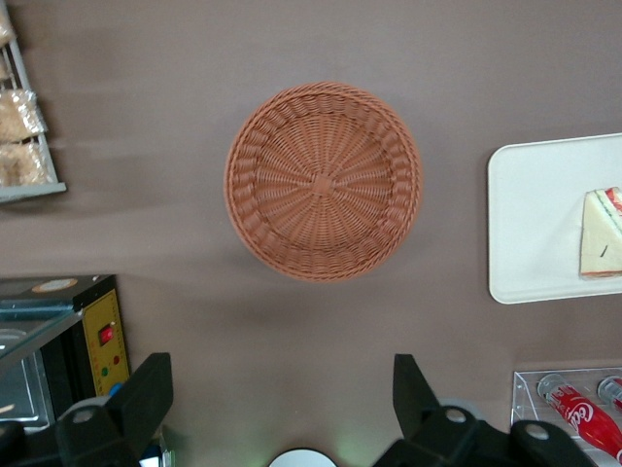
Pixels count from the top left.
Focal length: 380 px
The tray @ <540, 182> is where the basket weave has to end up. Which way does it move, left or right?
right

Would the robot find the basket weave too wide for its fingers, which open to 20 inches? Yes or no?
no

